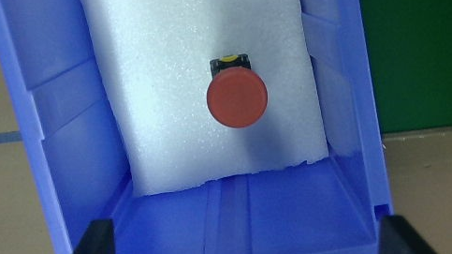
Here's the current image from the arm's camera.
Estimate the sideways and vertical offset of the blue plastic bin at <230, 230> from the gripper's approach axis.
Right by 0.1 centimetres / down by 6.3 centimetres.
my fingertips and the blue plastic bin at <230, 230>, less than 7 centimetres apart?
No.
